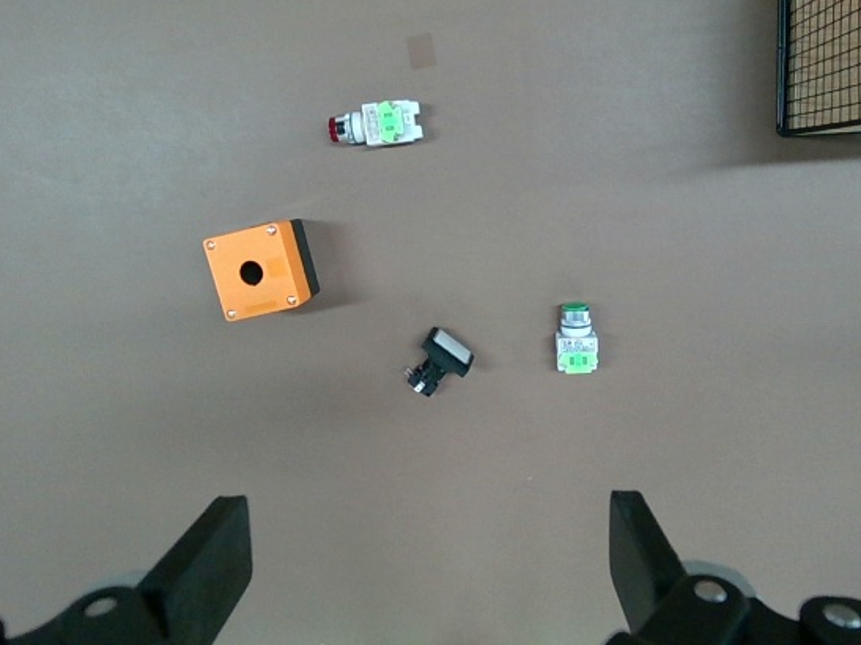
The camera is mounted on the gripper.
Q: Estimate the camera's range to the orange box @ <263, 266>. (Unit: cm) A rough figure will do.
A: Roughly 53 cm.
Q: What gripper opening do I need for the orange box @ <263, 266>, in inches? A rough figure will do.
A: Roughly 3 in.
